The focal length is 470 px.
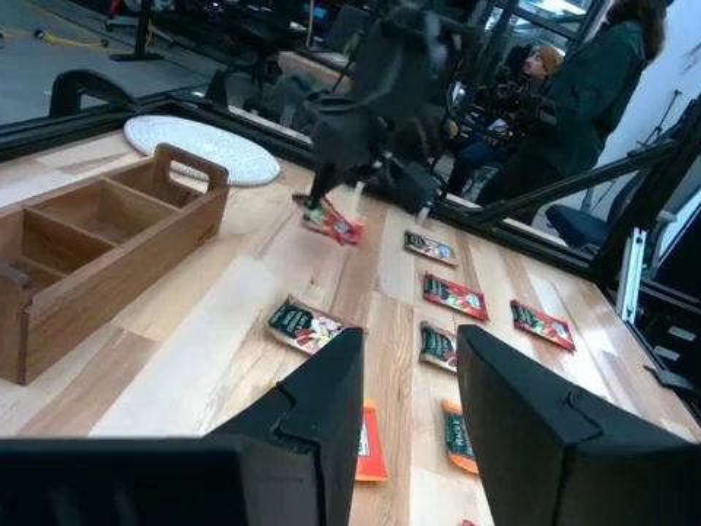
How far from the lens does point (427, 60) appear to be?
339 millimetres

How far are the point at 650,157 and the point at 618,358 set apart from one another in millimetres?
324

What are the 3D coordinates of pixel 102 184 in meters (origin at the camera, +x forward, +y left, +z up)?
(0.378, 0.194, 0.061)

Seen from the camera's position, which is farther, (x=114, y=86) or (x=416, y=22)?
(x=114, y=86)

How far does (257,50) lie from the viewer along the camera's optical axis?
3.710 metres

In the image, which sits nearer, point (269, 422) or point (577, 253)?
point (269, 422)

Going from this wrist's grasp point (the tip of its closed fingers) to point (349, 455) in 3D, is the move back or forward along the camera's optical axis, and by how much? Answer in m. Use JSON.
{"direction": "back", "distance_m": 0.026}

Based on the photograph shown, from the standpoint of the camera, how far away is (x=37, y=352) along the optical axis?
25.6 cm

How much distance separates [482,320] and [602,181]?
36.5 centimetres

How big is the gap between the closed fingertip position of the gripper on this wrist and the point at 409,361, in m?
0.292

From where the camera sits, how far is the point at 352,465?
3.47 inches

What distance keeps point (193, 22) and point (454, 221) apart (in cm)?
377.1

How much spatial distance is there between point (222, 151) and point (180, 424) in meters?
0.463

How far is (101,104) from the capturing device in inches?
24.50

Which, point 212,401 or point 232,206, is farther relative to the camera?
point 232,206

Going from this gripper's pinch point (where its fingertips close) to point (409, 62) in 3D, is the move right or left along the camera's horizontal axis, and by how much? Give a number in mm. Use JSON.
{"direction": "right", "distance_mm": 28}

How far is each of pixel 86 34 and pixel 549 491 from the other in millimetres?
4338

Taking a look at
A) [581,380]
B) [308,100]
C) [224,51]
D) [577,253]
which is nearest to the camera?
[308,100]

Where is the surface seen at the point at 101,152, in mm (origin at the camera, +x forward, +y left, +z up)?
(534, 275, 122)

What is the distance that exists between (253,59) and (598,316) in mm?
3691

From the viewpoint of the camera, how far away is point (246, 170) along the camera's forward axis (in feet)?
2.049

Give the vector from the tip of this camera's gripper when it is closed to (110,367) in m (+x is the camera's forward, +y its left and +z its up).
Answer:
(0.174, 0.156, -0.041)

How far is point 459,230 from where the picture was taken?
2.468ft

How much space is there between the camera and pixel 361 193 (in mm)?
739

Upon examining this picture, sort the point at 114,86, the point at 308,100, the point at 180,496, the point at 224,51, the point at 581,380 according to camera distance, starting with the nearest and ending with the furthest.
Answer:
1. the point at 180,496
2. the point at 308,100
3. the point at 581,380
4. the point at 114,86
5. the point at 224,51

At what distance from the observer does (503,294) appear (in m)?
0.591

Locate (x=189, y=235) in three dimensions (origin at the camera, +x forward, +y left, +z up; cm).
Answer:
(39.4, 13.2, 2.2)
